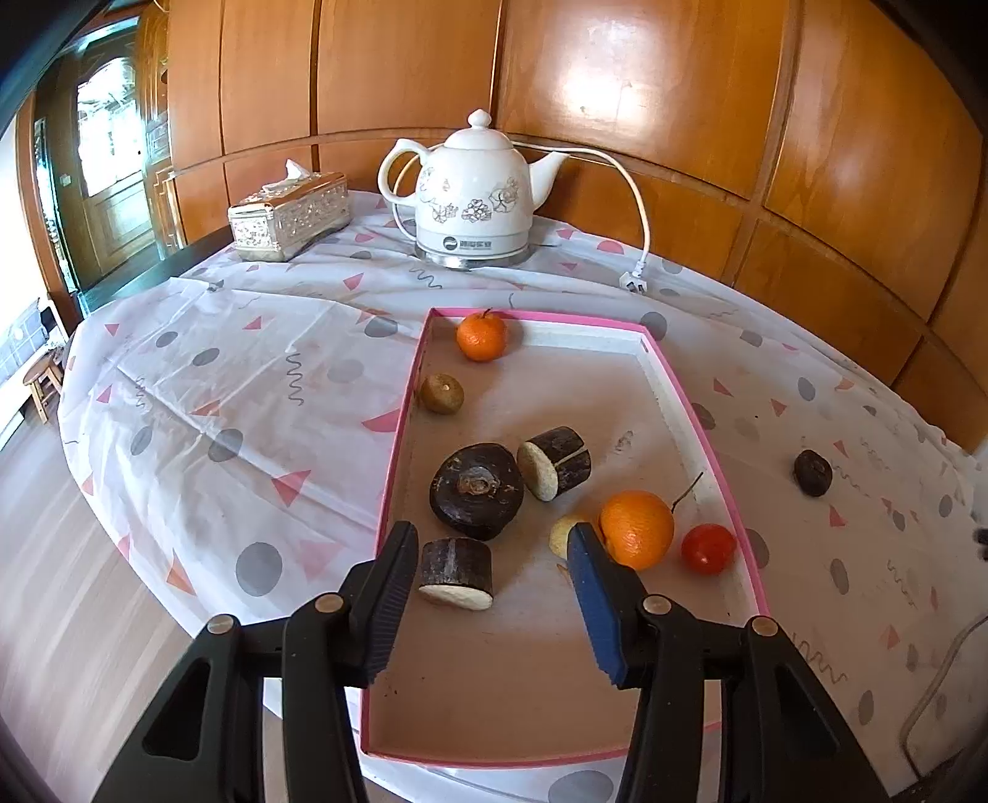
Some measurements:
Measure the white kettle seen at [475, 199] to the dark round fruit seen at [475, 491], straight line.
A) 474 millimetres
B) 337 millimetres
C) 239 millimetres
B
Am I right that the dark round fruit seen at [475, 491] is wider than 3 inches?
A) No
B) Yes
A
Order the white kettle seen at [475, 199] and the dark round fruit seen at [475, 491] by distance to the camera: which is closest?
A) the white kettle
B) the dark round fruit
B
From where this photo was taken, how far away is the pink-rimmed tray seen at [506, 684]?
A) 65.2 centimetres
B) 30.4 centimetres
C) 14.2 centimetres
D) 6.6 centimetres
C
